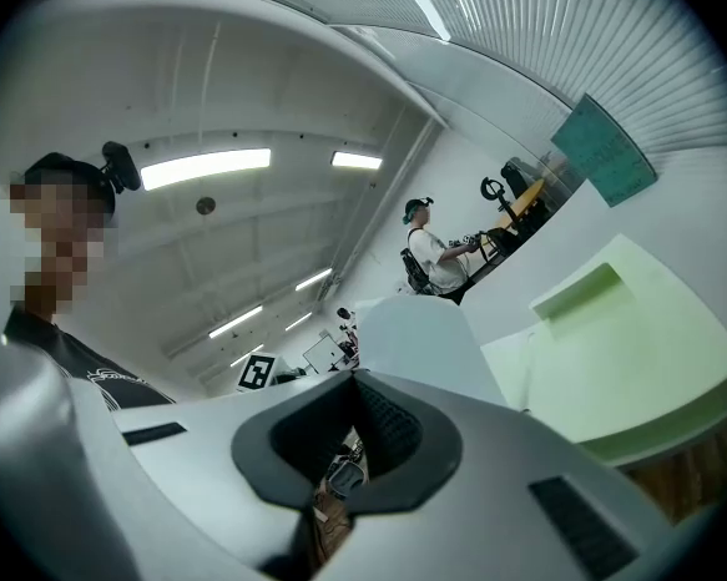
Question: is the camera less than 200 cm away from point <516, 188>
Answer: no

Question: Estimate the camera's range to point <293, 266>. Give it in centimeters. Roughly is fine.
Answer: The distance between the lens and point <293, 266> is 533 cm.

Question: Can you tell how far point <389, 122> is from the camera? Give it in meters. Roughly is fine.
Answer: The camera is separated from point <389, 122> by 3.33 m.

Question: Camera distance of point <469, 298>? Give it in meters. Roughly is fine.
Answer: The range from the camera to point <469, 298> is 0.96 m.

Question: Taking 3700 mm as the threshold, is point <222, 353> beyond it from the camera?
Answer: yes

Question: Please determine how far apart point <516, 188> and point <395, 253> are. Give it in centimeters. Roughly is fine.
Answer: The actual distance between point <516, 188> and point <395, 253> is close to 330 cm.

